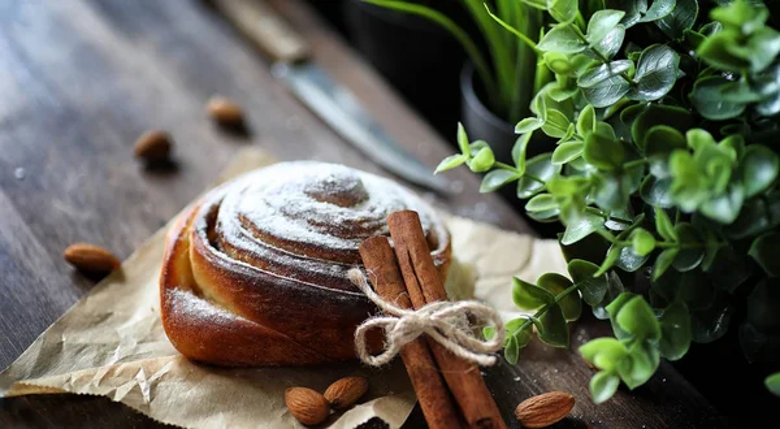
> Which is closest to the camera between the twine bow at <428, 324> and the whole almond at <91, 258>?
The twine bow
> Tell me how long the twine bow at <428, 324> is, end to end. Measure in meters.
0.050 meters
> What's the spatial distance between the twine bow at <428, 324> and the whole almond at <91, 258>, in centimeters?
15.8 centimeters
